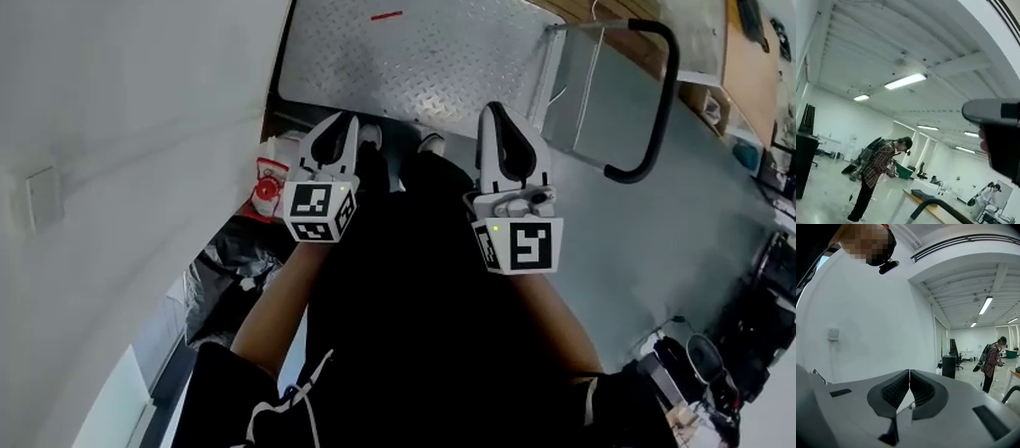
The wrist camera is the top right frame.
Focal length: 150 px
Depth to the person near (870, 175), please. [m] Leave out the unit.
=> 1.964
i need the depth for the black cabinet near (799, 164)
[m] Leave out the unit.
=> 1.596
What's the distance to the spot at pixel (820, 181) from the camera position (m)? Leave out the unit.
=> 2.600
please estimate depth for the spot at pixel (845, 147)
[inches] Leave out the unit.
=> 189.5
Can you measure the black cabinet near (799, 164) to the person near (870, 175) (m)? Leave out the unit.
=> 1.063
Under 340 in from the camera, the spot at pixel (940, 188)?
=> yes
